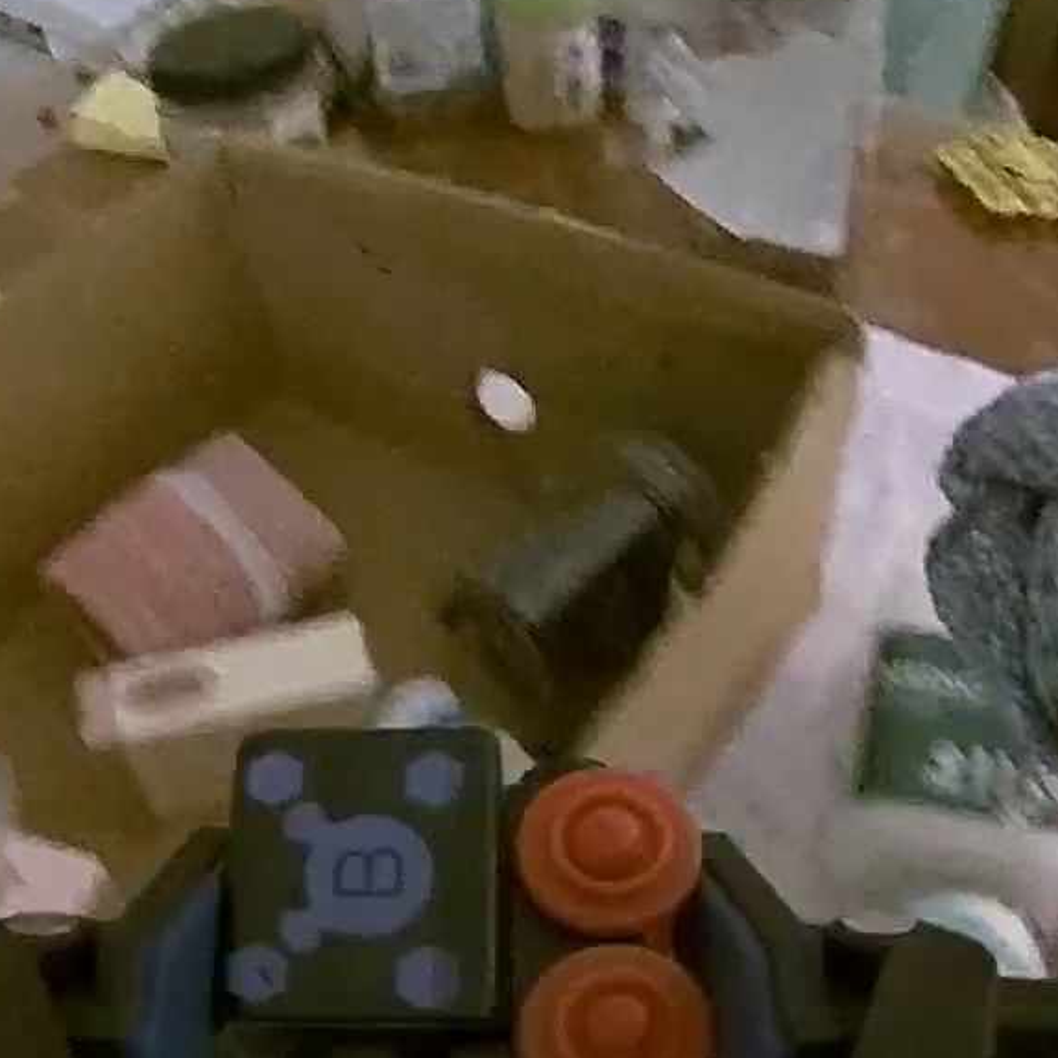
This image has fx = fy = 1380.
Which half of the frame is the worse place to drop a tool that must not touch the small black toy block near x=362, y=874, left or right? left
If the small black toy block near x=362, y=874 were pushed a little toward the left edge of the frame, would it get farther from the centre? yes
